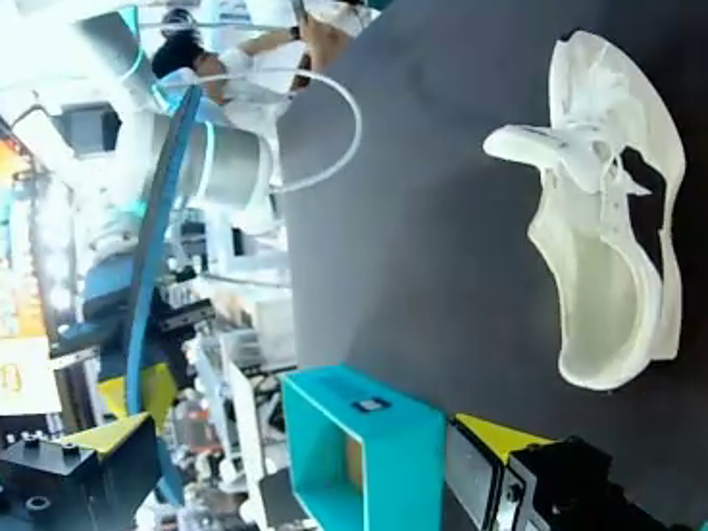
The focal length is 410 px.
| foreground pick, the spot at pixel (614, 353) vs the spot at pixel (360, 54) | The spot at pixel (614, 353) |
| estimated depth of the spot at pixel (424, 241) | 0.587 meters |
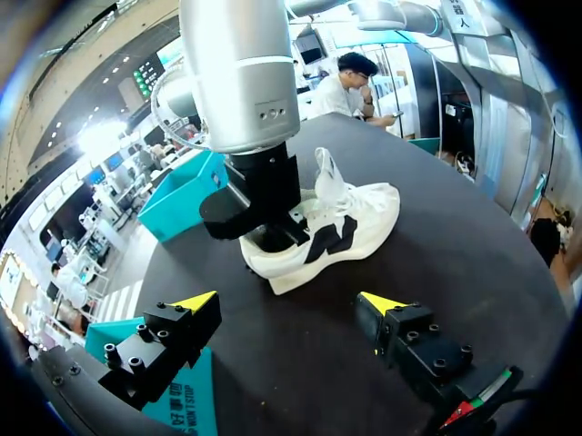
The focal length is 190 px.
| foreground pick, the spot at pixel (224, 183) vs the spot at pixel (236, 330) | The spot at pixel (236, 330) |
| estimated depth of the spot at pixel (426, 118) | 1.390 meters |
